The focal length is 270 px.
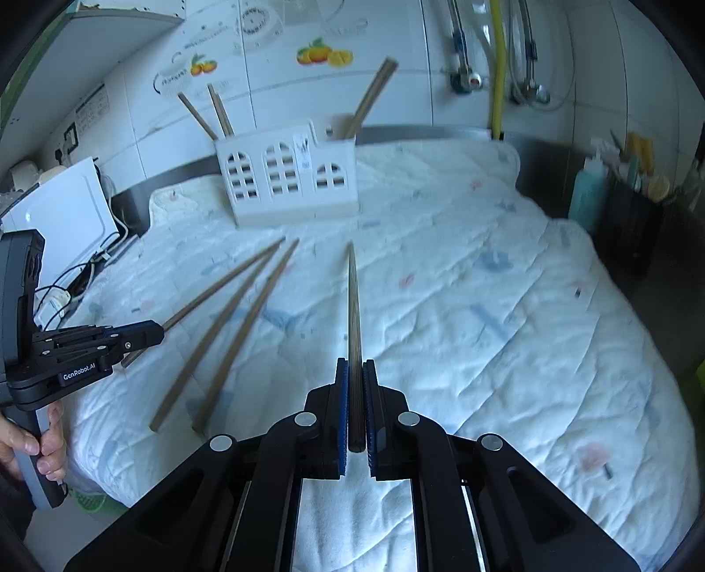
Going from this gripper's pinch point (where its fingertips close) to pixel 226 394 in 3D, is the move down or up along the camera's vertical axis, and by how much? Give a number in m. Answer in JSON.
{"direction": "down", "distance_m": 0.028}

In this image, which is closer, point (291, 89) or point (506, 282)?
point (506, 282)

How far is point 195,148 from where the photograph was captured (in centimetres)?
44.1

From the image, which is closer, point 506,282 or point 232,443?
point 232,443

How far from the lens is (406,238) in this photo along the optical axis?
0.298 m

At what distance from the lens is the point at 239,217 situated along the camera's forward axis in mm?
368

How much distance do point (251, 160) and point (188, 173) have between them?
0.903 feet

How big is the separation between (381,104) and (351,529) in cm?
54.5

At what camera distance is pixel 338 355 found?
18.2 cm

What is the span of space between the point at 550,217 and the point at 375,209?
29.7 cm

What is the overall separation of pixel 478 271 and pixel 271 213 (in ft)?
0.916

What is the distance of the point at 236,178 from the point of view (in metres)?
0.328

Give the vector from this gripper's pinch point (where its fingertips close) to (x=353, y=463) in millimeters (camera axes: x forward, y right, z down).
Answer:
(-6, 0, 49)

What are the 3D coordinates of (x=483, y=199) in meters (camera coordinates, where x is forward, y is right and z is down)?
(0.382, 0.214, -0.162)

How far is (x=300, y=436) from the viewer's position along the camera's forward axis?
0.235ft

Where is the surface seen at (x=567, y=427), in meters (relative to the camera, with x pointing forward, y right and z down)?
(0.112, 0.131, 0.078)

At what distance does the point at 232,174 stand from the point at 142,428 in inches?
12.92

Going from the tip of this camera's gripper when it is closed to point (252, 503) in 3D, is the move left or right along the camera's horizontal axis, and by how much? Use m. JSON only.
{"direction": "left", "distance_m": 0.023}

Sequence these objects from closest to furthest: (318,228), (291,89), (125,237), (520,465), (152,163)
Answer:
(520,465), (318,228), (291,89), (152,163), (125,237)

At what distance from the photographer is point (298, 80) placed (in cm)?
36.2

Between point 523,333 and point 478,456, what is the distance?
0.484ft

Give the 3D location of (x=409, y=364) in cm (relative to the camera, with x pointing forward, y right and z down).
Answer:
(16.9, 3.7, 4.2)

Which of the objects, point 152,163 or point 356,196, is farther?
point 152,163

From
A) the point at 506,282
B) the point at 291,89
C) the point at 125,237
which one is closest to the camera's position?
the point at 506,282

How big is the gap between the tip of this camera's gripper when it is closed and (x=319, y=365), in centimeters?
5.4

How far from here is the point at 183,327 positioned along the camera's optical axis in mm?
220

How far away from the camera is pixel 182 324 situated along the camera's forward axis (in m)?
0.224
